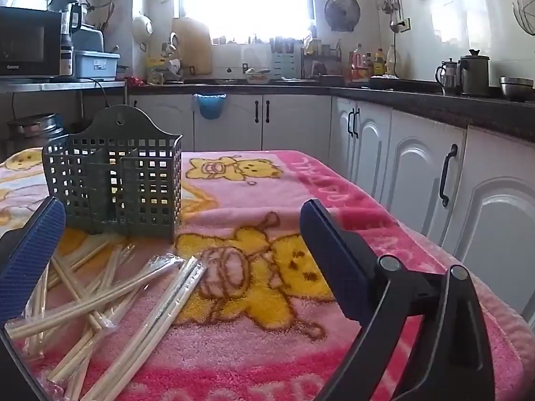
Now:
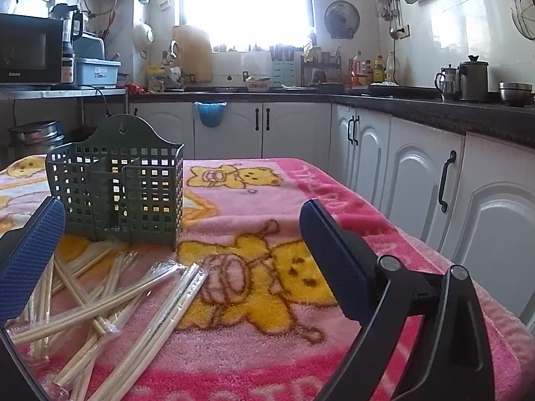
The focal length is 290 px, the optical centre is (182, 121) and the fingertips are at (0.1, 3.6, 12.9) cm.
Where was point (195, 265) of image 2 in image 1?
[194, 258]
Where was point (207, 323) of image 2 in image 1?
[205, 318]
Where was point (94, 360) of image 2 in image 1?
[89, 356]
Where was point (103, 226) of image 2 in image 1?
[100, 218]
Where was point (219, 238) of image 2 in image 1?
[218, 231]
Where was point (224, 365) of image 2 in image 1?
[222, 362]
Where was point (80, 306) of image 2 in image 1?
[76, 301]
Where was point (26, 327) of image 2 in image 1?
[21, 322]
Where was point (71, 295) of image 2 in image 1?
[67, 289]
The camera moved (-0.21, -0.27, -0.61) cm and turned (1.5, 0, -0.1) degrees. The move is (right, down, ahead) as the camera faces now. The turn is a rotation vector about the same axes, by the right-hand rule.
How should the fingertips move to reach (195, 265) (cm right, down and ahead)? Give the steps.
Match in image 1: (194, 258)
Lens distortion: too large to triangulate
Depth ≈ 29.6 cm
Right of the camera ≈ 1.5 cm
Down from the camera ≈ 16.1 cm
From the fingertips = (right, down, depth) − fingertips = (1.5, 16.1, 29.6) − (0.1, 3.6, 12.9) = (1.4, 12.5, 16.7) cm
Between the fingers? no
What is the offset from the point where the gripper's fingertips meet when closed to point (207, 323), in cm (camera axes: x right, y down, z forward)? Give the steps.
Match in image 1: (205, 318)
Lens distortion: too large to triangulate
Depth ≈ 20.3 cm
Right of the camera ≈ 2.1 cm
Down from the camera ≈ 17.2 cm
From the fingertips = (right, down, depth) − fingertips = (2.1, 17.2, 20.3) − (0.1, 3.6, 12.9) = (2.0, 13.6, 7.4) cm
Between the fingers? no
